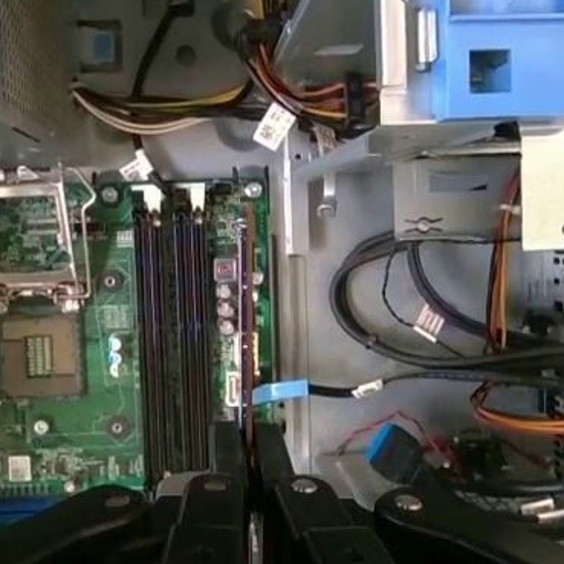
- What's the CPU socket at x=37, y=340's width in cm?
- I'd say 4cm.
